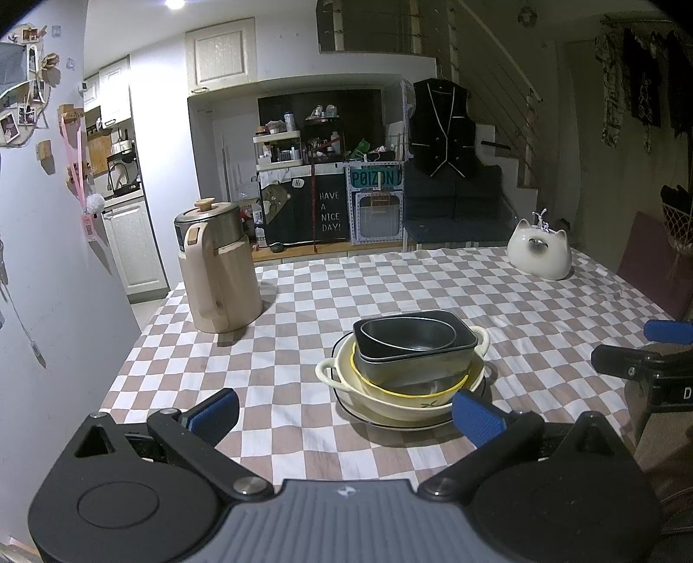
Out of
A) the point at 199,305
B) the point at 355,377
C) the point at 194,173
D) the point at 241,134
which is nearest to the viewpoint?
the point at 355,377

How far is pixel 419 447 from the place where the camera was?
34.4 cm

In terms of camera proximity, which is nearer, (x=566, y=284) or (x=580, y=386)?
(x=580, y=386)

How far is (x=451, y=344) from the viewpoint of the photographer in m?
0.346

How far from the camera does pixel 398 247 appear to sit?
240.6 cm

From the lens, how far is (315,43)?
1.524 metres

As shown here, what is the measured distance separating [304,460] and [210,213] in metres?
0.411

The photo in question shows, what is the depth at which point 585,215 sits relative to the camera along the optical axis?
240.8 centimetres

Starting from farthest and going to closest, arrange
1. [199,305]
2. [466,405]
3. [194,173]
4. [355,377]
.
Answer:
[194,173] → [199,305] → [355,377] → [466,405]

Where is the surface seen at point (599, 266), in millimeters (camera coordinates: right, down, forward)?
(766, -151, 748)

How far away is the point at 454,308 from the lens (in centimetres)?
59.7

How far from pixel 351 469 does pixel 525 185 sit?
2715 mm

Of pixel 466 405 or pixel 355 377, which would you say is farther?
pixel 355 377

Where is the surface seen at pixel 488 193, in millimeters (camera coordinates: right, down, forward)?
(1078, -927, 2149)

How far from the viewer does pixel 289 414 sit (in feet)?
1.312

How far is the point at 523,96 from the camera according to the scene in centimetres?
181.1

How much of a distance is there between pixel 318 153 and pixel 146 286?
5.783 feet

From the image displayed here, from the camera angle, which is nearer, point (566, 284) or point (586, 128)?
point (566, 284)

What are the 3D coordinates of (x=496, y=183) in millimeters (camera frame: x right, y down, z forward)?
(1141, -1006, 2124)

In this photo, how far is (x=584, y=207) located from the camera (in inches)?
93.98

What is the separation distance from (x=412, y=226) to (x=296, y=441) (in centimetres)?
196.2

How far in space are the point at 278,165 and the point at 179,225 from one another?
72.89 inches

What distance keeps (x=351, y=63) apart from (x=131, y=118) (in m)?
1.616
